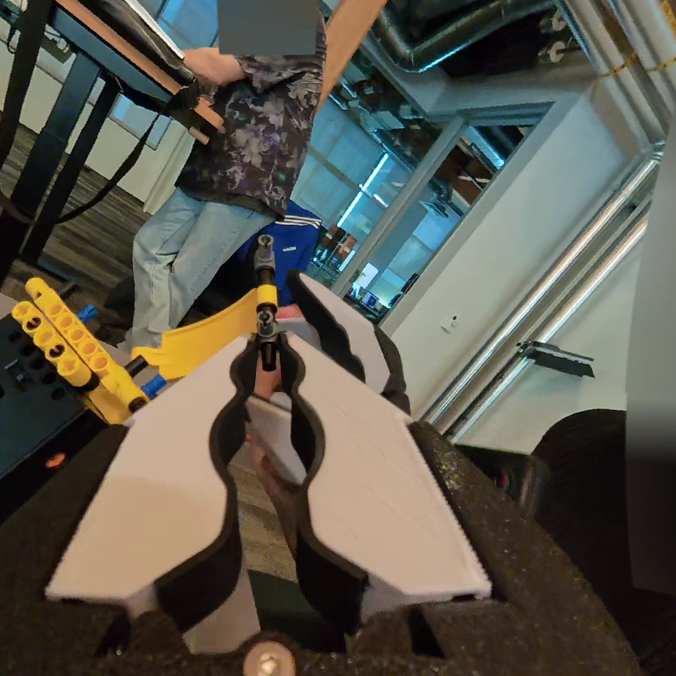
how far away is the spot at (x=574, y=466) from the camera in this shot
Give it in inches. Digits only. 12.8
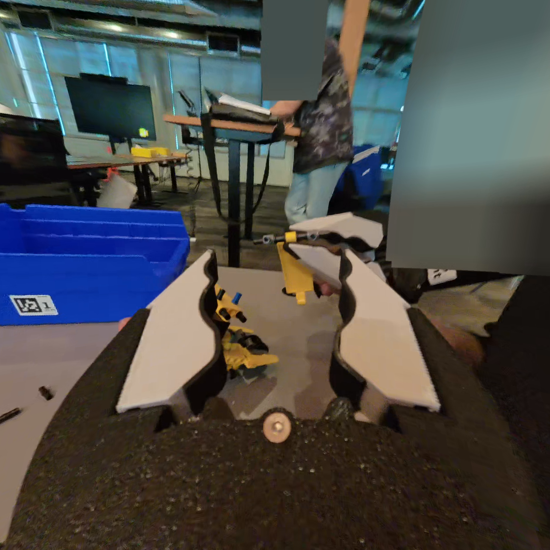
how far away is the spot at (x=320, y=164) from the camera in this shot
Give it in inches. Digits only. 63.4
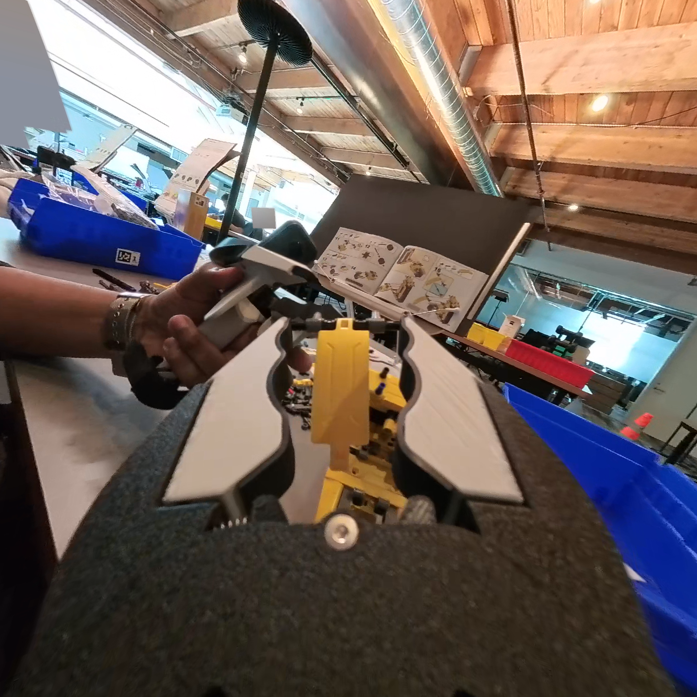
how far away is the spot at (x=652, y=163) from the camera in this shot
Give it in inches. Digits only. 125.7
